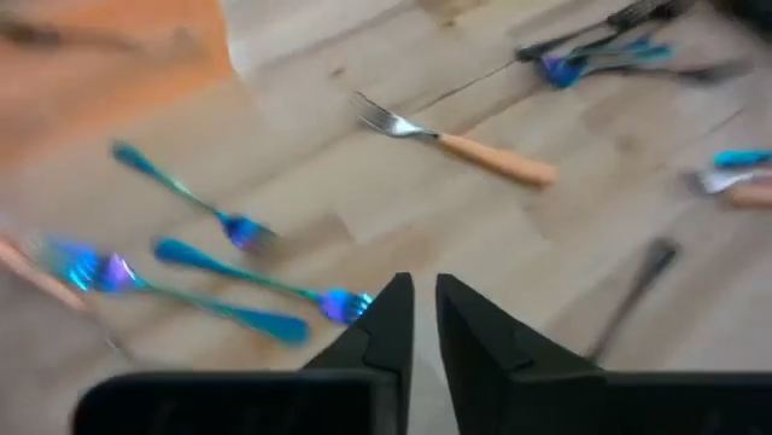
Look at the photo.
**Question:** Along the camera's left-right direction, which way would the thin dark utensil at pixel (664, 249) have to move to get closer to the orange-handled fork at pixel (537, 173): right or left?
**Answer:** left

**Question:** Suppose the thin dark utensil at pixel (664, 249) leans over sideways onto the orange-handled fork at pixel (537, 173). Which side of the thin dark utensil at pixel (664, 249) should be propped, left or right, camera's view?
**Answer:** left

